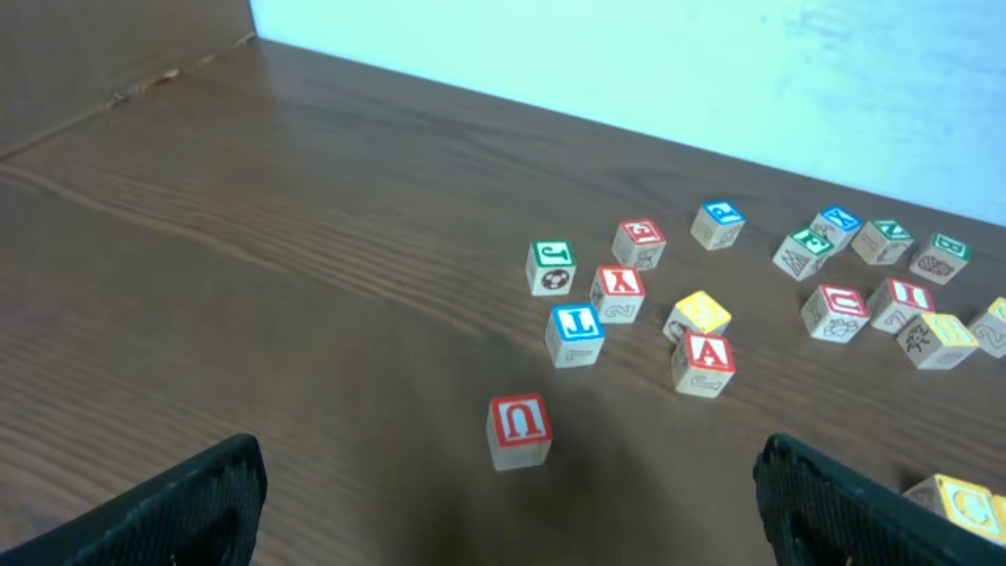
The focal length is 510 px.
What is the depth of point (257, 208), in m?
0.430
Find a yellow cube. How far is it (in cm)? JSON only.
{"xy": [959, 500], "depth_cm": 27.8}
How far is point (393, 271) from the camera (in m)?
0.395
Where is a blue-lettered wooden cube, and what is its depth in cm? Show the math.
Location: (717, 225)
Edge pixels: (704, 248), (728, 204)
Span in the image = √((728 − 704)² + (248 − 204)²) = 50 px
Actual span ≈ 4.4 cm
Distance = focal length × actual span ÷ span in the image = 510 × 4.4 ÷ 50 = 44.9 cm
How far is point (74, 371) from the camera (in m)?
0.308
